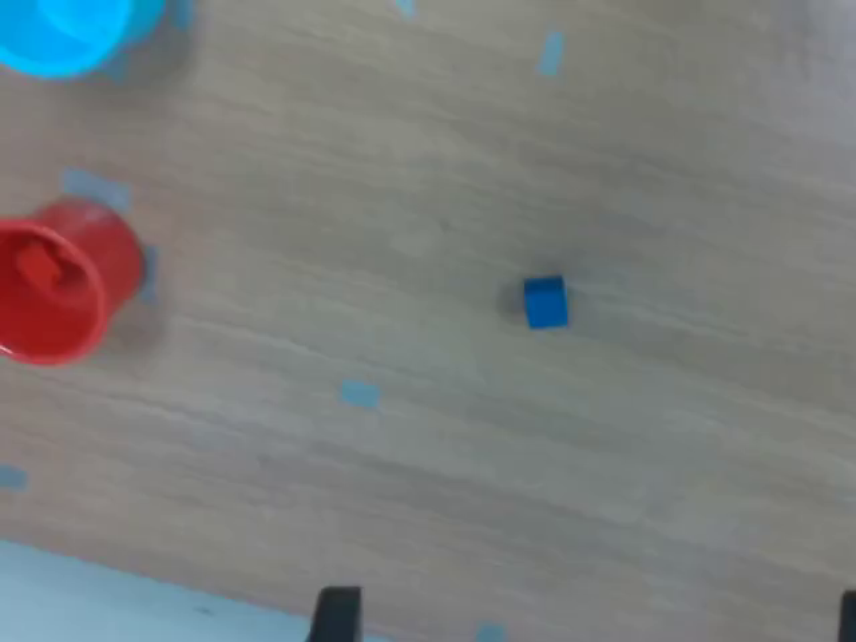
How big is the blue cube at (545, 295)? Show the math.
Real size ≈ 3.4 cm
Opposite edges: (544, 277), (549, 328)
Apparent size = √((549 - 544)² + (328 - 277)²) = 51 px
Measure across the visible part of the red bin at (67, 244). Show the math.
Real size ≈ 10.4 cm
Opposite edges: (72, 198), (72, 360)
Apparent size = 360 - 198 = 162 px
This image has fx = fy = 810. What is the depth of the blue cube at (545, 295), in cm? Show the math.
Depth = focal length × real size / apparent size = 810 × 3.4 / 51 = 54.0 cm
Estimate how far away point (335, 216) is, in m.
0.522
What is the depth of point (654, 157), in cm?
49.0
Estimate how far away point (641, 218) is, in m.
0.506
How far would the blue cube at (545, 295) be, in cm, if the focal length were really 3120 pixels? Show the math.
Depth = focal length × real size / apparent size = 3120 × 3.4 / 51 = 208.0 cm
